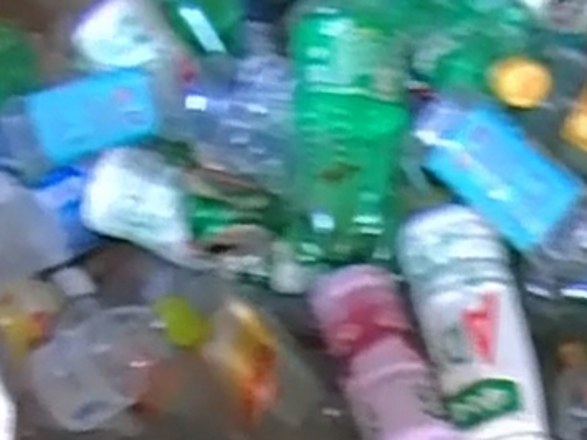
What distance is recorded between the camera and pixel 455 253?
756 mm

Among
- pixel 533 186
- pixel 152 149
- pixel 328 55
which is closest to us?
pixel 533 186

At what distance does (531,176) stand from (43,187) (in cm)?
38.7

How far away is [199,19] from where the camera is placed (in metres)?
0.970

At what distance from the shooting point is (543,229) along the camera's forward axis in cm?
72.2

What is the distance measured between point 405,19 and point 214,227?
0.681ft

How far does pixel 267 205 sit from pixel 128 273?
192mm

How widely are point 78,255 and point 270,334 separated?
19.2cm

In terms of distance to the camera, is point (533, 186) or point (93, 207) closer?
point (533, 186)

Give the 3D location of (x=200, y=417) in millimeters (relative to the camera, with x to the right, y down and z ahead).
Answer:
(-66, 143, 846)

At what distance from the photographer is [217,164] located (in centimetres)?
84.4

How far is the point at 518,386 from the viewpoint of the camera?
2.326 ft

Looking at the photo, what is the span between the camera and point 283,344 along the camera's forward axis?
81.3cm

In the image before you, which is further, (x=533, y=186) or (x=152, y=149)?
(x=152, y=149)

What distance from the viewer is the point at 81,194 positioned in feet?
2.893

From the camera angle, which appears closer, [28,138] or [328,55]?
[328,55]

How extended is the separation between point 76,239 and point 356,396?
27.2 cm

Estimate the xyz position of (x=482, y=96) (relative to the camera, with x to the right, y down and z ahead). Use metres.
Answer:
(0.119, -0.077, 0.741)

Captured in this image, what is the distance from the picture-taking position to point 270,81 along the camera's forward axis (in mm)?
872

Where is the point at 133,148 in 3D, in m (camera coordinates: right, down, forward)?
(-0.115, -0.051, 0.873)

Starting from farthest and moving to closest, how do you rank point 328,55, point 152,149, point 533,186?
point 152,149 → point 328,55 → point 533,186

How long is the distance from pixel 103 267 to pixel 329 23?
0.283 m

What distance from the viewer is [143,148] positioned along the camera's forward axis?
88.0 centimetres
